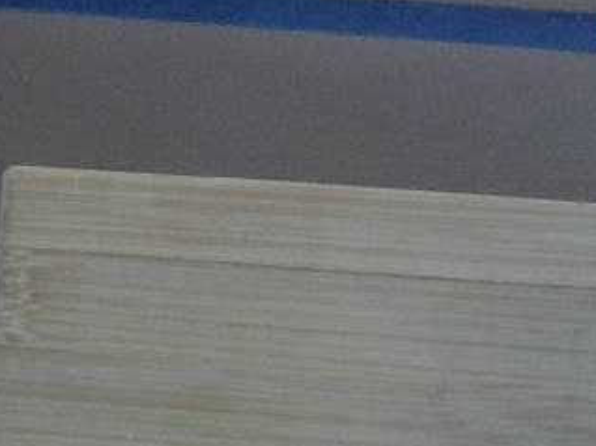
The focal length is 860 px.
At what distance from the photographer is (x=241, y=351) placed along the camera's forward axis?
0.201 m

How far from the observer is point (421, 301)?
205mm

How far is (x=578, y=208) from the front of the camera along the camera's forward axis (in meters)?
0.209

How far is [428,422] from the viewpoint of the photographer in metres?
0.204

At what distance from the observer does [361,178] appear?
0.221m

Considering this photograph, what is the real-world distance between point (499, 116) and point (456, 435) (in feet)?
0.261

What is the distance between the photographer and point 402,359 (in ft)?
0.668

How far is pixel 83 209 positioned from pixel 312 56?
0.070m

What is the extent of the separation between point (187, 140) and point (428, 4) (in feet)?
0.232

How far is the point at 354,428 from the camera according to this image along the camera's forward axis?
202 millimetres

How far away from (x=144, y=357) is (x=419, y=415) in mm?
64

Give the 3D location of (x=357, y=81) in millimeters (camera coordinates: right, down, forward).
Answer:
(15, -36, 221)

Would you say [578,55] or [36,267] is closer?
[36,267]

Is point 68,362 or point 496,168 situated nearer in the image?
point 68,362

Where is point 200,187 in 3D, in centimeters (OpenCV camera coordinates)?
(-2.3, -0.8, 20.2)

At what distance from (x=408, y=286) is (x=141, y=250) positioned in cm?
6.3

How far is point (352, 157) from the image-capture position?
0.221 meters

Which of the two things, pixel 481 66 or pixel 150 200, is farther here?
pixel 481 66

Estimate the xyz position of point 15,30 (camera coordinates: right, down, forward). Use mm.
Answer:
(-72, -50, 214)

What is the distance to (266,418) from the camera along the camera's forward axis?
0.201 m

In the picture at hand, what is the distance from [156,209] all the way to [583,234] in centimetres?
9.9
